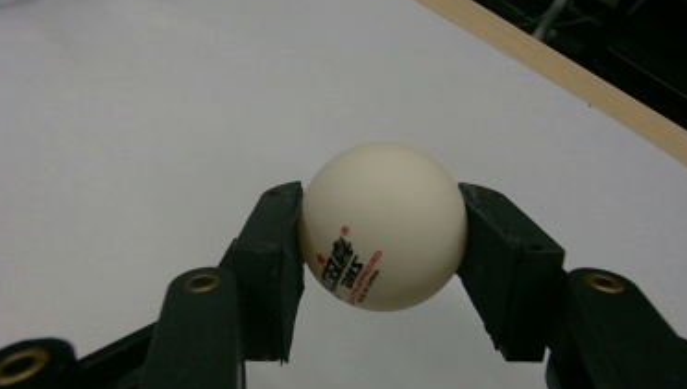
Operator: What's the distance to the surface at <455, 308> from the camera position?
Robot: Estimated at 0.206 metres.
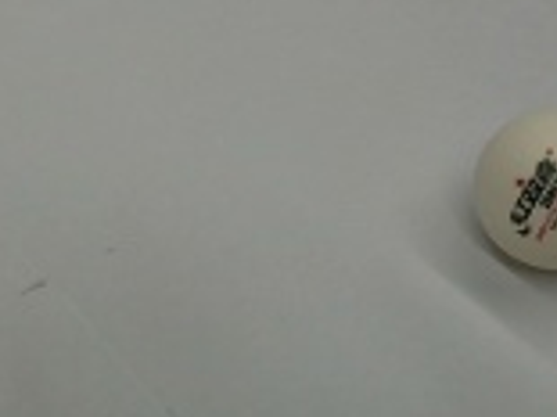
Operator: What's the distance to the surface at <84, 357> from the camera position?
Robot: Estimated at 0.163 metres.
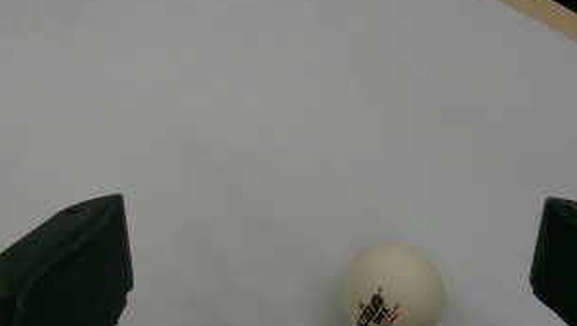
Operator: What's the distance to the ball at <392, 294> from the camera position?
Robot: Estimated at 0.142 metres.
